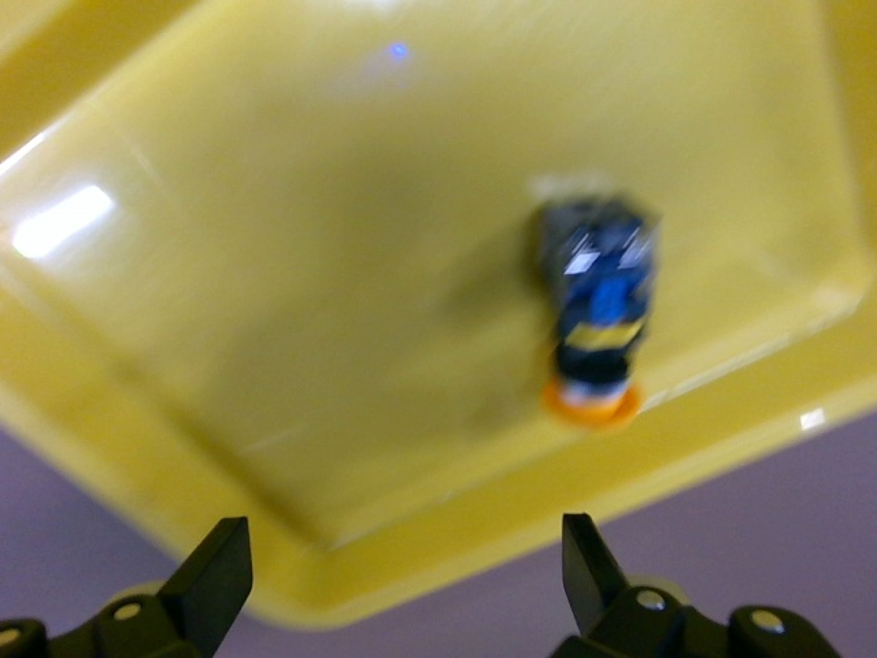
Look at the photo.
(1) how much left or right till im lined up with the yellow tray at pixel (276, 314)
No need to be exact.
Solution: Should be 5 centimeters to the left.
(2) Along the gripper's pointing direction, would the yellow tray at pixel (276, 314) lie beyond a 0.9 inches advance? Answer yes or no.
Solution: yes
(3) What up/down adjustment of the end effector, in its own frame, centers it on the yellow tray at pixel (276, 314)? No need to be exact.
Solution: You'd move 6 centimeters up.
